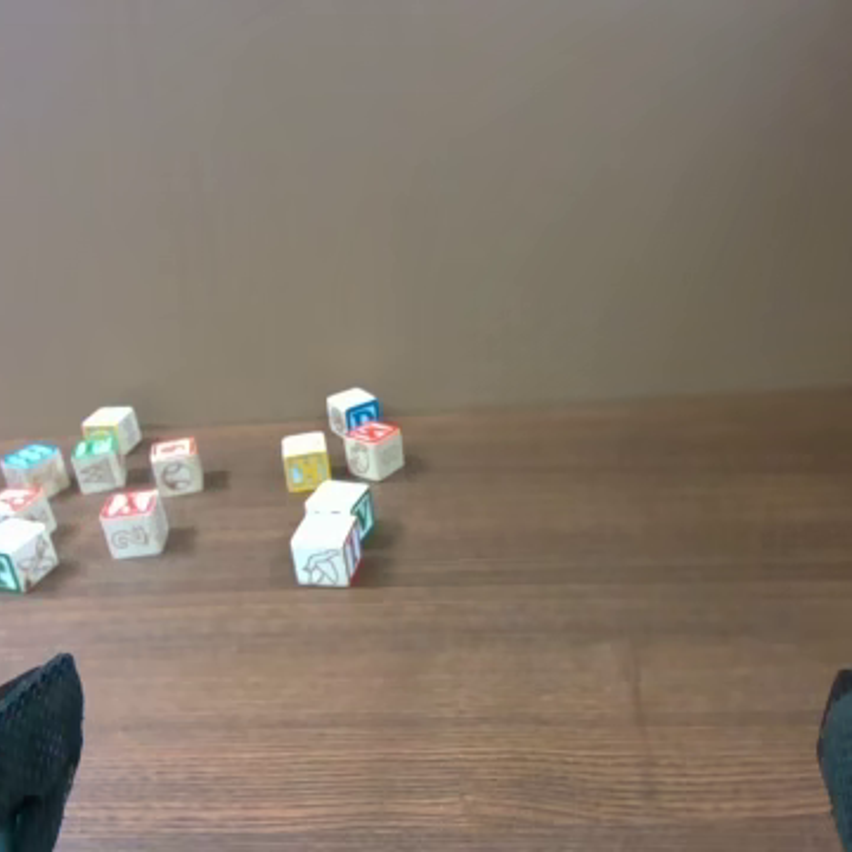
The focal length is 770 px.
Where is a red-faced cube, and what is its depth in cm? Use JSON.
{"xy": [377, 450], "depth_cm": 52.9}
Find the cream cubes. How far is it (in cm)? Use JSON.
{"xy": [327, 550], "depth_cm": 41.9}
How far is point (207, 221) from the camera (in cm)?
57.6
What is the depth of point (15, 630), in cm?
41.4
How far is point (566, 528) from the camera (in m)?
0.462
